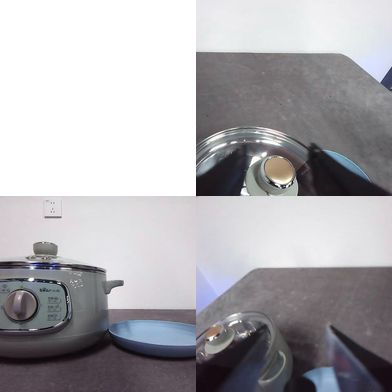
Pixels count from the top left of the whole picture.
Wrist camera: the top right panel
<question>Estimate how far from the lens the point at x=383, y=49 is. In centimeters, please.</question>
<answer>about 144.7 centimeters</answer>
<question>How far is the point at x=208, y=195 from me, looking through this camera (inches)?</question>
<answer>about 3.8 inches</answer>
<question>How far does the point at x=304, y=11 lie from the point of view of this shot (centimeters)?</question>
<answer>about 92.7 centimeters</answer>
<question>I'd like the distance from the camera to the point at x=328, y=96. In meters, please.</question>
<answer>about 0.857 meters</answer>
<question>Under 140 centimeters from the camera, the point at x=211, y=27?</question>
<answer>yes</answer>
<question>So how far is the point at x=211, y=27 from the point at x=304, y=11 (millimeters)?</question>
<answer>about 370 millimeters</answer>
